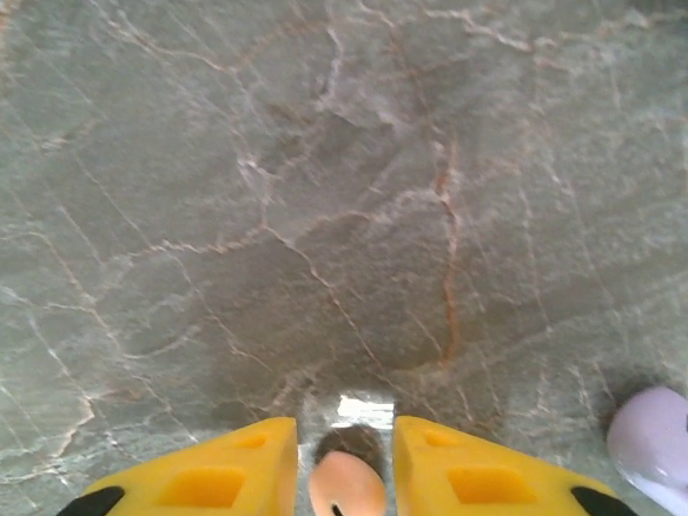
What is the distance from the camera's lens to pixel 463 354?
3.45 inches

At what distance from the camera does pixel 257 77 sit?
7.6 centimetres

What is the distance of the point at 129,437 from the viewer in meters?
0.101

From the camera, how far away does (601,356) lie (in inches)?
3.36

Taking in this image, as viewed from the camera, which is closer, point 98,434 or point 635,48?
point 635,48

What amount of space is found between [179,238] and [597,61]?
0.076 m

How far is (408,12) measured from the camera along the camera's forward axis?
0.071m

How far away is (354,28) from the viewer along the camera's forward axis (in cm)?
7.3

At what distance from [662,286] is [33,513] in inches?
5.80

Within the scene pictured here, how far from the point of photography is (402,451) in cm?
8.0

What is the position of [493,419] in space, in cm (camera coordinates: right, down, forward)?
(3.0, 3.2, 9.2)

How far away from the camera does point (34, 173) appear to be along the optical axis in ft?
0.278

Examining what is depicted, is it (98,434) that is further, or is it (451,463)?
(98,434)

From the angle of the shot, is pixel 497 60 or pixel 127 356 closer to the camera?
pixel 497 60

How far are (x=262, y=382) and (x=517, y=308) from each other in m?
0.052

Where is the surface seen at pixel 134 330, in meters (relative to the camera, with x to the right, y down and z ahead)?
(-0.042, 0.015, 0.093)

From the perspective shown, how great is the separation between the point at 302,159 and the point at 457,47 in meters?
0.031

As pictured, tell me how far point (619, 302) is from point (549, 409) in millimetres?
25

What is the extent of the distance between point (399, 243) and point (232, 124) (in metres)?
0.036

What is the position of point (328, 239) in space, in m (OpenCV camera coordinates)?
(-0.003, -0.003, 0.083)

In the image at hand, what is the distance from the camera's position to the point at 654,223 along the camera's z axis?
3.05 inches
